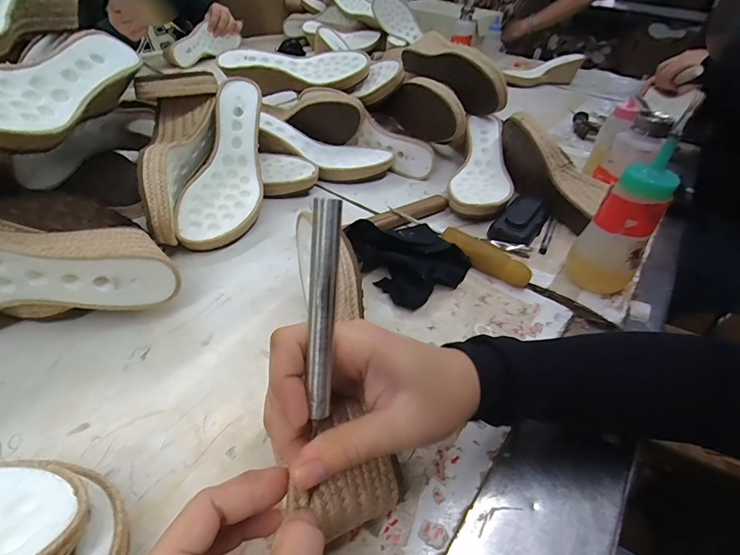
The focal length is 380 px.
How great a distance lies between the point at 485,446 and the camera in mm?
269

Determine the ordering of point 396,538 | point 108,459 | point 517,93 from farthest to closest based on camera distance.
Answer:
1. point 517,93
2. point 108,459
3. point 396,538

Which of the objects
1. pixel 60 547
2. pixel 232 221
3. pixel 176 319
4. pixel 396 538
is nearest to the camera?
pixel 60 547

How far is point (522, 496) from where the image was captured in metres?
0.263

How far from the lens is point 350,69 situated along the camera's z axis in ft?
1.987

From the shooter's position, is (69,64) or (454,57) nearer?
(69,64)

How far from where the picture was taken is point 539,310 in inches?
15.31

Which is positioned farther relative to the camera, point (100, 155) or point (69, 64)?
point (100, 155)

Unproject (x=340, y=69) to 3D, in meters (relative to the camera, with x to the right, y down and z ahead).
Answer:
(-0.048, -0.337, 0.619)

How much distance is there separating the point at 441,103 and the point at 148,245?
0.432m

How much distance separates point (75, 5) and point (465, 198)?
520mm

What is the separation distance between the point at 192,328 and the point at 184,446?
106mm

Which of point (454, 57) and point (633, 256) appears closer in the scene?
point (633, 256)

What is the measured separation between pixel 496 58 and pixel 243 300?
1284 mm

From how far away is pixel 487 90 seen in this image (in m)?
0.578

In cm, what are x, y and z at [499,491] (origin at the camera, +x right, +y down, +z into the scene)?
(9.0, 14.8, 26.4)

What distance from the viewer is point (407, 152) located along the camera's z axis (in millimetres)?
573

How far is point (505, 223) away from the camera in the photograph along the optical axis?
18.15 inches

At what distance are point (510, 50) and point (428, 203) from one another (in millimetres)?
1232

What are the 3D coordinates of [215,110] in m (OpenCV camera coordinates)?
(-0.188, -0.204, 0.467)

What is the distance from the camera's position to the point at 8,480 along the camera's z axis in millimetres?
192

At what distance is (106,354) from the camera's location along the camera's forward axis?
0.995 ft

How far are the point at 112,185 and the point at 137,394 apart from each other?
0.279 m
